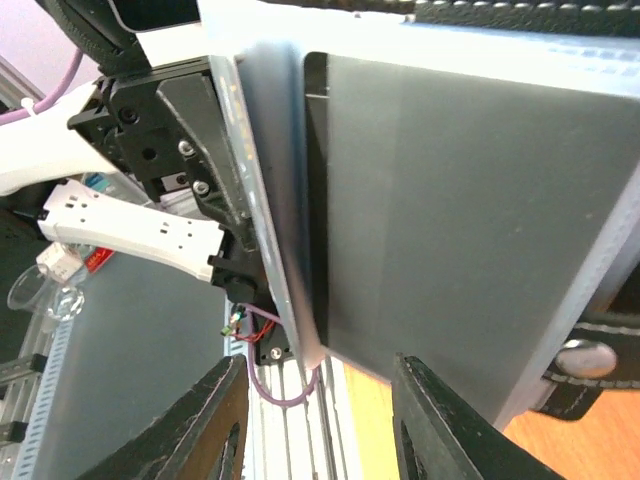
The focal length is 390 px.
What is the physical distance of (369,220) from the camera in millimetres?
90

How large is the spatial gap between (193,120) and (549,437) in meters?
0.42

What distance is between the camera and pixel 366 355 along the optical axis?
4.75 inches

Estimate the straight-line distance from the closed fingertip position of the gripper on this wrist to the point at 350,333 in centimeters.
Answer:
2.6

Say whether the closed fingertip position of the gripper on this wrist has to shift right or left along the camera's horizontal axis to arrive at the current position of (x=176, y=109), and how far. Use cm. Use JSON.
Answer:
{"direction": "left", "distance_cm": 5.5}

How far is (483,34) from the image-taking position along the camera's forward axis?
0.06 meters

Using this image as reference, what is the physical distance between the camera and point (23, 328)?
2.589ft

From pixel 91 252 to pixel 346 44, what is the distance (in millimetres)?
902

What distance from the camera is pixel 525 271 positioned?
0.246ft

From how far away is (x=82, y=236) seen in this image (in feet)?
1.43

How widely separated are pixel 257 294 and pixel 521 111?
457mm

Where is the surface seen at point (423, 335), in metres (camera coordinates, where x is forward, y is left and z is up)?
(0.101, -0.027, -0.025)

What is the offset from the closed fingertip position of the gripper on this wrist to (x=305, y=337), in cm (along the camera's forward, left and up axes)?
(3.4, 0.4, 0.1)

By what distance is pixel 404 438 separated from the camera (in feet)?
0.28

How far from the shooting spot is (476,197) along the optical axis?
0.07 m

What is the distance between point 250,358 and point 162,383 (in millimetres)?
155

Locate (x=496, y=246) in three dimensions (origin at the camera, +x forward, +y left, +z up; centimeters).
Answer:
(7.6, -3.5, -0.2)

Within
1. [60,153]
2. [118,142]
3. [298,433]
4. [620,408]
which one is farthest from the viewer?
[298,433]

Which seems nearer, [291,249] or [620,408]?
[291,249]

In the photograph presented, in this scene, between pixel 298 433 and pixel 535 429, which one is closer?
pixel 535 429

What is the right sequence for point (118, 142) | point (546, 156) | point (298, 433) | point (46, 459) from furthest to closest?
point (46, 459) → point (298, 433) → point (118, 142) → point (546, 156)

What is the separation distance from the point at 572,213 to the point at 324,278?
0.210 feet

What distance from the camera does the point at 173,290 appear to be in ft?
2.23

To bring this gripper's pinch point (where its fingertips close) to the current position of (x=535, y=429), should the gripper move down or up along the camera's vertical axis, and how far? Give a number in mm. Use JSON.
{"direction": "down", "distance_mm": 155}

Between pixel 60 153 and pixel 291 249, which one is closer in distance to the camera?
pixel 291 249

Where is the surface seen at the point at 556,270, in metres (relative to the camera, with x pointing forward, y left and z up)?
(0.071, -0.044, -0.006)

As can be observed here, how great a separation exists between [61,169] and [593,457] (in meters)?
0.54
